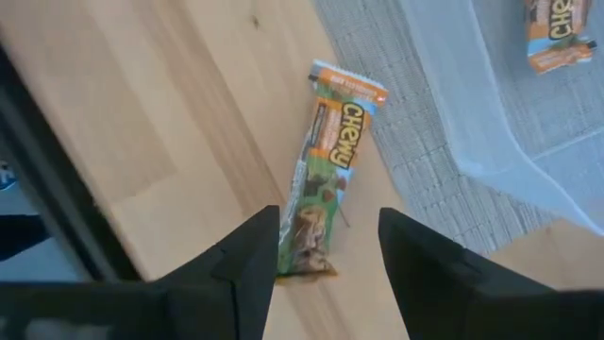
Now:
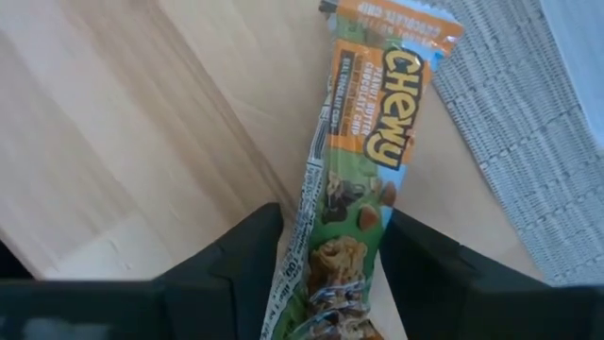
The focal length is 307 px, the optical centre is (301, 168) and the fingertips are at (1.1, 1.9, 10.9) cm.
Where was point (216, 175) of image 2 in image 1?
[232, 164]
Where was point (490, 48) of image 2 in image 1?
[400, 103]
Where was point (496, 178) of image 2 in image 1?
[398, 180]
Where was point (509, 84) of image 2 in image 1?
[409, 125]
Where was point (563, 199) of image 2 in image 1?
[438, 198]
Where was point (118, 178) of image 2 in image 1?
[169, 152]
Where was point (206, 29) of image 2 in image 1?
[239, 80]
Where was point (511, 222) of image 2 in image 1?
[407, 209]
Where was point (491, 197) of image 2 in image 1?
[394, 191]
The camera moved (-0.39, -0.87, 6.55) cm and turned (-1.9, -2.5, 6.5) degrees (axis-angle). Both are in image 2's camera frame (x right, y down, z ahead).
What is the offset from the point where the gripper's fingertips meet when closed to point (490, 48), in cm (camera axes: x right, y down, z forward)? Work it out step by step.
In image 1: (400, 103)
Lens distortion: small
Without the rotation = (400, 103) rotated by (1.9, 2.5, -6.5) degrees = (407, 79)
Shift in x = 407 − 490 = -83 px
Pixels from centre = 407 − 301 = 106 px
Depth = (focal length × move right − pixels from centre × move ahead) / shift = (307 × (-0.39) − 106 × 6.55) / (-83) = (-119.73 − 694.3) / (-83) = -814.03 / (-83) = 9.8 cm
Right of the camera = (x − centre x) × depth / focal length = (490 − 301) × 9.8 / 307 = 6.0 cm
Down from the camera = (y − centre y) × depth / focal length = (48 − 168) × 9.8 / 307 = -3.8 cm
From the fingertips = (right, down, depth) − fingertips = (6.0, -3.8, 9.8) − (1.1, 1.9, 10.9) = (4.9, -5.7, -1.1) cm
Would closing now pinch that exact spot? no
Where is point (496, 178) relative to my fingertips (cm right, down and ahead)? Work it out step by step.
In image 1: (398, 180)
Lens distortion: small
Without the rotation = (398, 180) rotated by (1.9, 2.5, -6.5) degrees = (413, 158)
Shift in x = 413 − 496 = -83 px
Pixels from centre = 413 − 301 = 112 px
Depth = (focal length × move right − pixels from centre × move ahead) / shift = (307 × (-0.39) − 112 × 6.55) / (-83) = (-119.73 − 733.6) / (-83) = -853.33 / (-83) = 10.3 cm
Right of the camera = (x − centre x) × depth / focal length = (496 − 301) × 10.3 / 307 = 6.5 cm
Down from the camera = (y − centre y) × depth / focal length = (178 − 168) × 10.3 / 307 = 0.3 cm
From the fingertips = (right, down, depth) − fingertips = (6.5, 0.3, 10.3) − (1.1, 1.9, 10.9) = (5.4, -1.6, -0.6) cm
Would closing now pinch that exact spot? no
